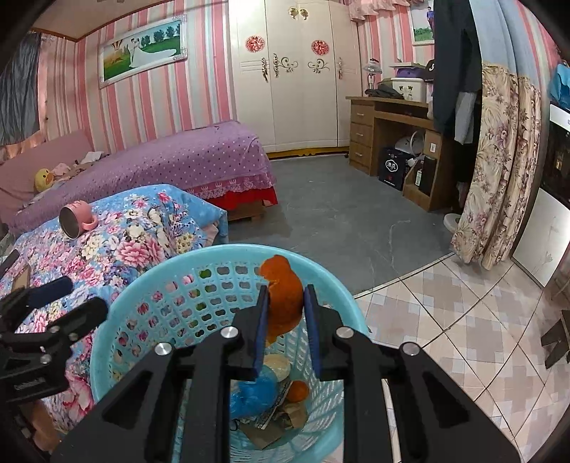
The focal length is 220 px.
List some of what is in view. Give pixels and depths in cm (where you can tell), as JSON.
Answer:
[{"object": "tall cream wardrobe", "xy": [296, 82], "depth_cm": 203.8}, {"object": "wooden desk", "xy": [385, 125], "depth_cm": 160.7}, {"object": "floral-quilted bed", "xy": [135, 235], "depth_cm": 30.3}, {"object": "flowered curtain", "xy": [499, 178]}, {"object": "purple dotted cover", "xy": [185, 160], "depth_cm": 94.5}]

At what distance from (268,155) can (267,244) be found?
1629mm

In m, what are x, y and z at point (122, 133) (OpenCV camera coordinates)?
(-2.240, -1.390, 2.164)

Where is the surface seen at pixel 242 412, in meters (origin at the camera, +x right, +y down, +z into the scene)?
(-0.056, 0.231, 0.210)

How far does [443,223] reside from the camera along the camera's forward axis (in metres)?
1.159

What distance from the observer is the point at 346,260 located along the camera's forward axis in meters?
0.969

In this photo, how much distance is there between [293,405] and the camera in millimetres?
248

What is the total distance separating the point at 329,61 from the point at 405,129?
1.326 meters

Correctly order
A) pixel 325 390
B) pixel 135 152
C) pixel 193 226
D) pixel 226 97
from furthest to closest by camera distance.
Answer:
1. pixel 226 97
2. pixel 135 152
3. pixel 193 226
4. pixel 325 390

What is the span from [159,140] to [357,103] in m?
1.961

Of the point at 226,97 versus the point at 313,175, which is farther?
the point at 226,97

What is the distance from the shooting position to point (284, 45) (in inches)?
69.01

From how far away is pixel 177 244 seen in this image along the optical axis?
1.332ft

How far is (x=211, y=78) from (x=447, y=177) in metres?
2.850

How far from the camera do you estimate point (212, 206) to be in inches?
23.54

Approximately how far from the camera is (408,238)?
1075 mm

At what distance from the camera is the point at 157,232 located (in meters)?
0.349

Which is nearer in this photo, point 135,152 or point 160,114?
point 135,152
